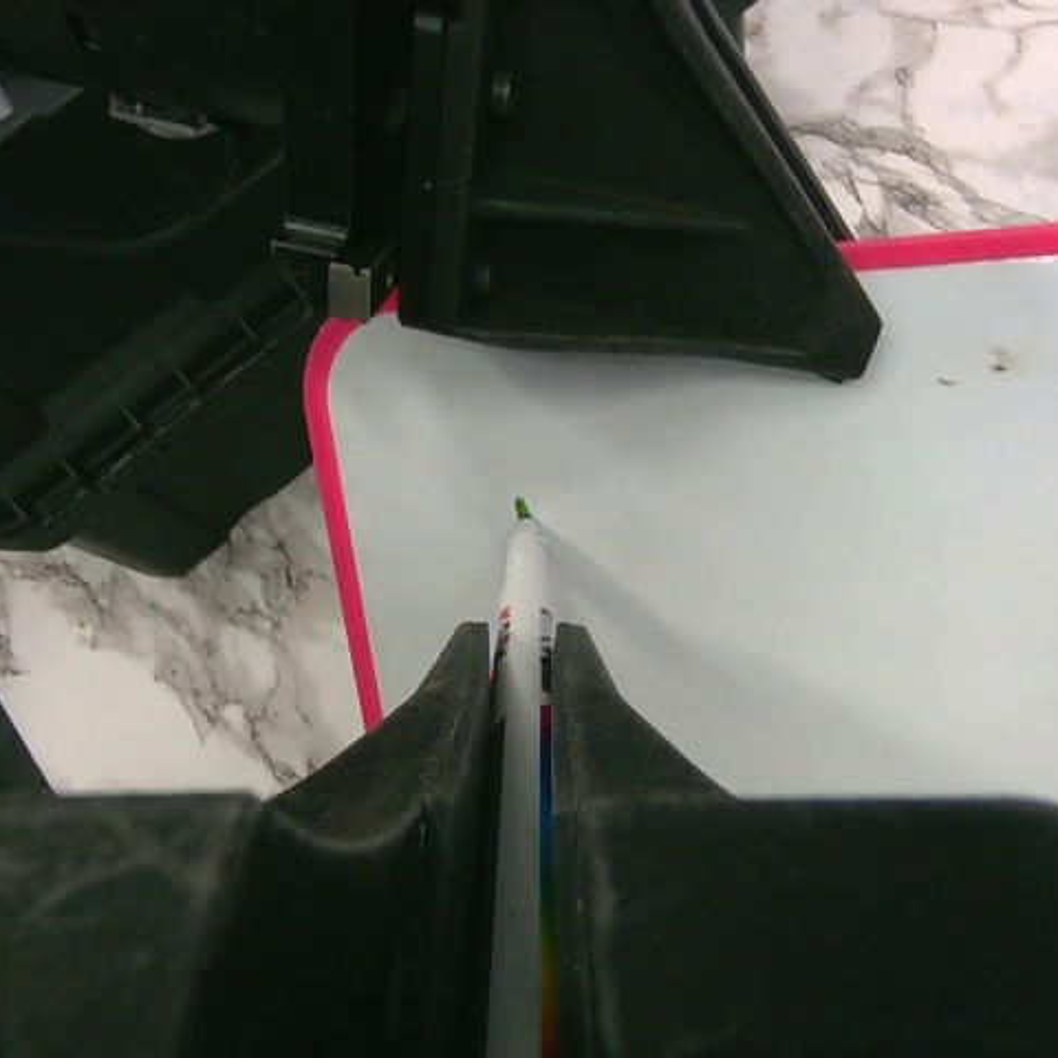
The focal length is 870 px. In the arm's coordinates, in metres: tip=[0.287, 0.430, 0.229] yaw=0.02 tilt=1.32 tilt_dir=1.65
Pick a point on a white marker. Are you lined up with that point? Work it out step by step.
White marker: at (523, 633)
Where the gripper would land, going straight down: (530, 648)
Offset right in the picture ~ 0.001 m
Offset up in the picture ~ 0.001 m
Picture right, in the arm's axes = (cos(yaw), sin(yaw)) = (cos(0.02), sin(0.02)) = (1.000, 0.020)
Picture up, in the arm's axes = (-sin(yaw), cos(yaw)) = (-0.020, 1.000)
Move = offset right * picture right + offset up * picture up = 0.001 * (1.000, 0.020) + 0.001 * (-0.020, 1.000) = (0.001, 0.001) m
Target = tip + move = (0.287, 0.430) + (0.001, 0.001) = (0.288, 0.431) m
Distance to move = sqrt(0.001**2 + 0.001**2) = 0.001 m
Lined up (within 0.02 m)? 0.001 < 0.02, so yes
